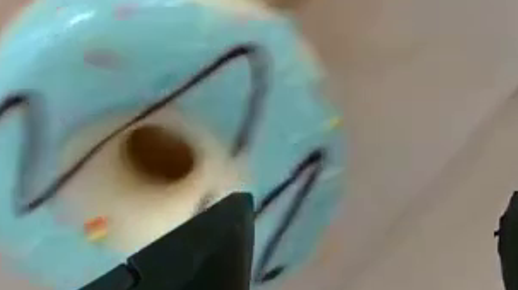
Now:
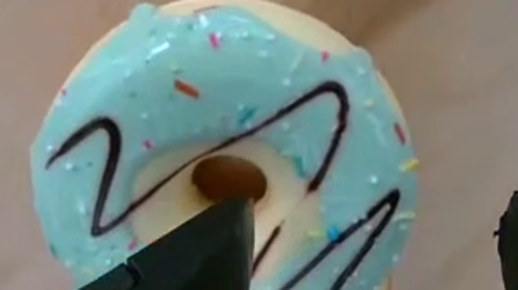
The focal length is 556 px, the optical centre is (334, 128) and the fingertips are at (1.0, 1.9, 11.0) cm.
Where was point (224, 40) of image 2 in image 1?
[136, 10]
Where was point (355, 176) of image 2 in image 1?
[278, 138]
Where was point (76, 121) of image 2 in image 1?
out of view
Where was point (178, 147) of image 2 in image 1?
[99, 119]
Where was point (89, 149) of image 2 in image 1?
[8, 127]
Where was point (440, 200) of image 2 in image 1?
[370, 156]
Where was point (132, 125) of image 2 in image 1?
[49, 100]
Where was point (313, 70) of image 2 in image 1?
[228, 35]
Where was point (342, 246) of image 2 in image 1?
[272, 207]
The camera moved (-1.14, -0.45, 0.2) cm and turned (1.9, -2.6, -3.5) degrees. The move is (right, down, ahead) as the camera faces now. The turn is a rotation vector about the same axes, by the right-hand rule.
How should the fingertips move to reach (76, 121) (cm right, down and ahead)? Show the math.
In image 1: out of view, so can't triangulate
Depth ≈ 10.1 cm
Right of the camera = (x − centre x) × depth ÷ focal length = (76 − 334) × 10.1 ÷ 556 = -4.7 cm
Down from the camera = (y − centre y) × depth ÷ focal length = (121 − 128) × 10.1 ÷ 556 = -0.1 cm
From the fingertips = (right, down, depth) − fingertips = (-4.7, -0.1, 10.1) − (1.0, 1.9, 11.0) = (-5.7, -2.0, -0.9) cm
Between the fingers? no
